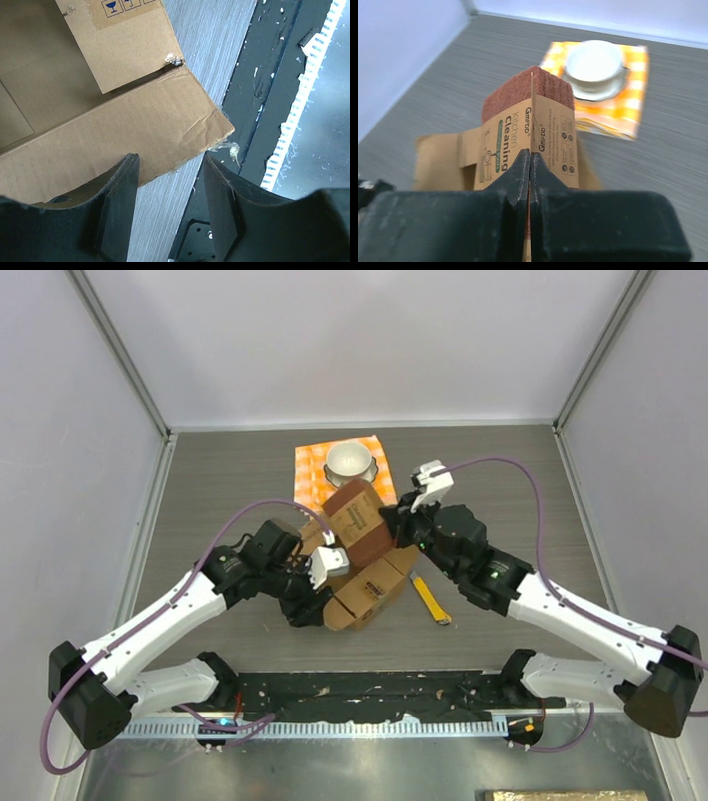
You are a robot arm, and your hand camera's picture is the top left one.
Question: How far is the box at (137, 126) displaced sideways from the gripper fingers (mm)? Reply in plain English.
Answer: For the fingers to line up with the box at (137, 126), the hand should shift 27 mm to the left.

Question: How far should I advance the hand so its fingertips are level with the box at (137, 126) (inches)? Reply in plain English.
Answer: The gripper's remaining advance to be level with the box at (137, 126) is 1.2 in.

